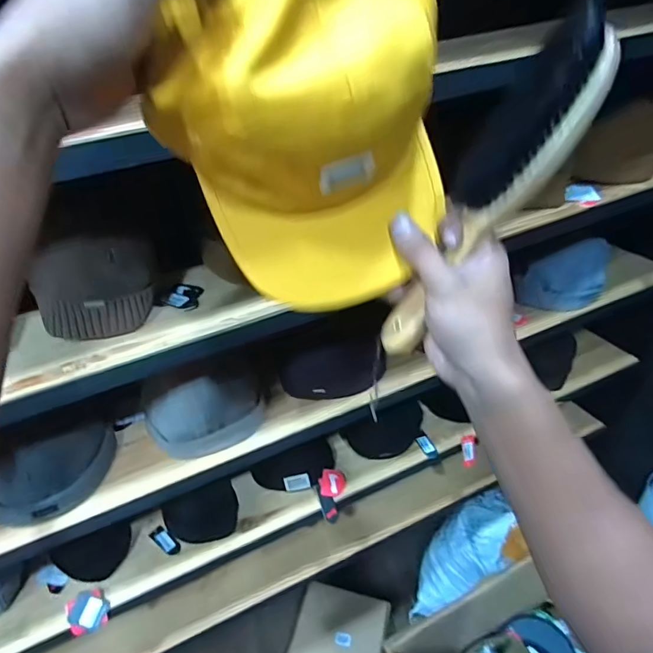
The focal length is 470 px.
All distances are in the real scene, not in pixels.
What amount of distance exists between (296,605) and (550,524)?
133.1 cm

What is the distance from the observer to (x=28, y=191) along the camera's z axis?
24.2 cm

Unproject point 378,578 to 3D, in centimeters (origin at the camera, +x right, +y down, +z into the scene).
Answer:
(16.5, 82.3, 150.7)

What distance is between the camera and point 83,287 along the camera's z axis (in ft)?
1.707

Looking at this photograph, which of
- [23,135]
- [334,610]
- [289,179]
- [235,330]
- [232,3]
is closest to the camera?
[23,135]

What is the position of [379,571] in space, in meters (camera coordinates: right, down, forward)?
(0.167, 0.800, 1.509)

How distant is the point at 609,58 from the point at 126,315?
19.48 inches

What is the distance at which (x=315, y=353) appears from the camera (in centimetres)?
78.3

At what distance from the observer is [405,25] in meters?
0.292

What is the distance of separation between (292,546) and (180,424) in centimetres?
56.1

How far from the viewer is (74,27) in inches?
8.69

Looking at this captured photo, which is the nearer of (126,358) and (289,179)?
(289,179)

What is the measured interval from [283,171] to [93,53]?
12.0cm

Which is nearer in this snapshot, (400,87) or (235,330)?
(400,87)

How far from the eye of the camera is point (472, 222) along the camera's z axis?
354mm

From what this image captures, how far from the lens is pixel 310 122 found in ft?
0.925

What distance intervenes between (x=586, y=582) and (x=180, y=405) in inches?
20.57

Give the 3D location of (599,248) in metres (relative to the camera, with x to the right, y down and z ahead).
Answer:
(0.490, -0.137, 0.915)

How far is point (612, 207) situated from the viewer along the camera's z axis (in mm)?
886

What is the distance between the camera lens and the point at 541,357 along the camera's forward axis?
110.5 centimetres

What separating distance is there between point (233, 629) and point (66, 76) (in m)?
1.564

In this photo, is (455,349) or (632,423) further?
(632,423)

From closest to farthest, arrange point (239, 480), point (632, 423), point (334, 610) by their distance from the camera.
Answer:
point (239, 480)
point (632, 423)
point (334, 610)
